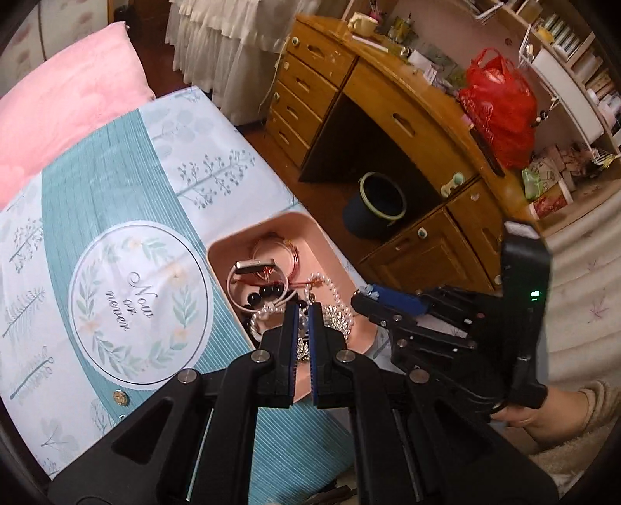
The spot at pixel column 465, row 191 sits 54 cm from the camera.
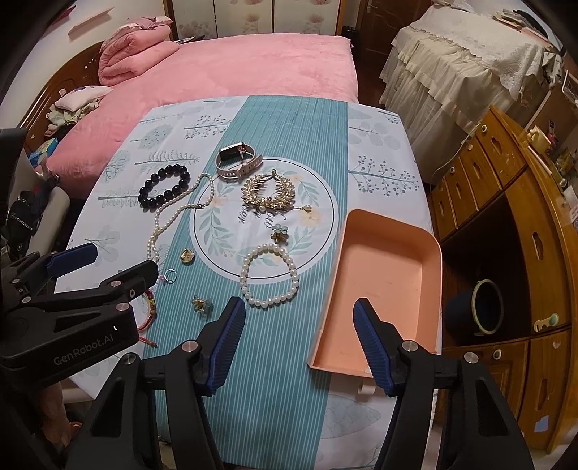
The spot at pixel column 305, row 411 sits 20 cm from the camera.
